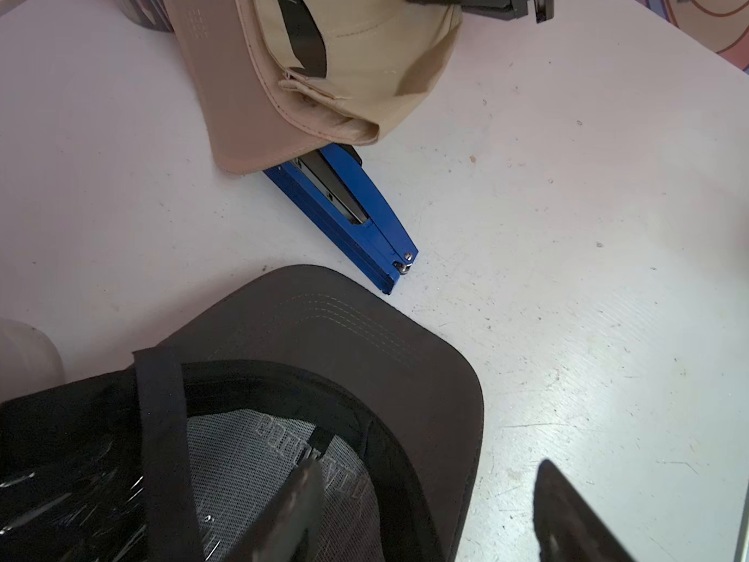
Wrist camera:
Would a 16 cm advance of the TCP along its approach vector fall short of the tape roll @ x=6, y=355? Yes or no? no
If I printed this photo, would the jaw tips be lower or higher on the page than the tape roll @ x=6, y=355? lower
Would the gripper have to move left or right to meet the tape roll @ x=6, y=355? left
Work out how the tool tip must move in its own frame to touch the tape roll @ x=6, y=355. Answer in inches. left: 8.9 in, then down: 1.5 in, then forward: 3.8 in
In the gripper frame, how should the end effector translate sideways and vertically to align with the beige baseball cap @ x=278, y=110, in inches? left: 4.0 in, then up: 2.7 in
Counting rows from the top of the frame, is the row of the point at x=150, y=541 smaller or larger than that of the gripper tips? larger
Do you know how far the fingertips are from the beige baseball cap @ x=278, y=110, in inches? 9.7 in
